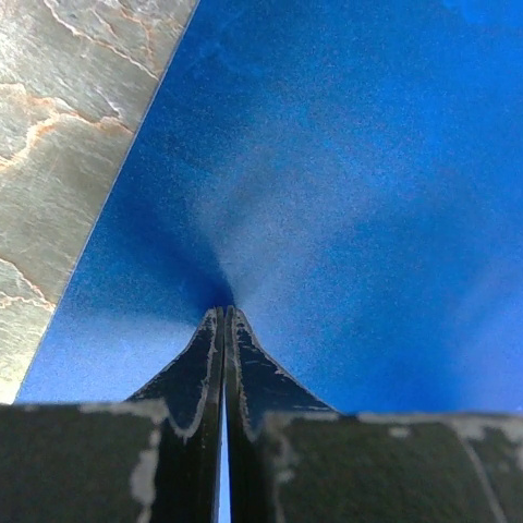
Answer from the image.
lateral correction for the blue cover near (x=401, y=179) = right
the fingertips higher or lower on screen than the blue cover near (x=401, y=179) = lower
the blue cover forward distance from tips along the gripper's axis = 3.1 centimetres
